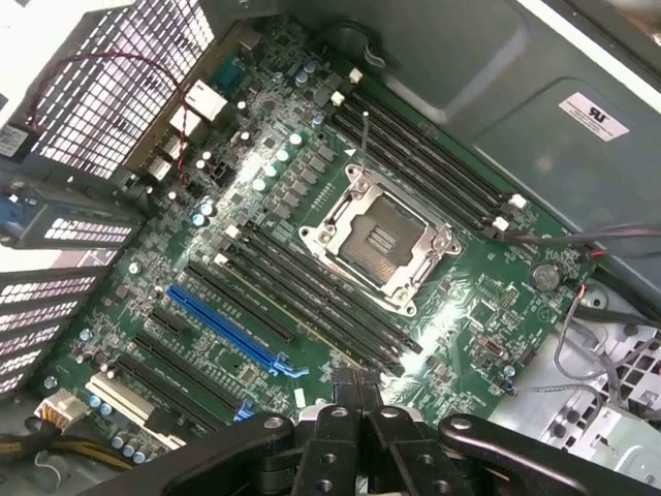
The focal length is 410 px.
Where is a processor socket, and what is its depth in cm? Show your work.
Location: (377, 238)
Edges: (334, 206), (428, 274)
Size in pixels = √((428 - 334)² + (274 - 206)²) = 116 px
Real size ≈ 8.3 cm
Depth = focal length · real size / size in pixels = 410 · 8.3 / 116 = 29.3 cm
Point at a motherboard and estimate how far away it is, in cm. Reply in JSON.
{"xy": [300, 255], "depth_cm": 28.8}
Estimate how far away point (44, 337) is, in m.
0.264
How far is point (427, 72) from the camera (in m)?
0.255
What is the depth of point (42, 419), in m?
0.256
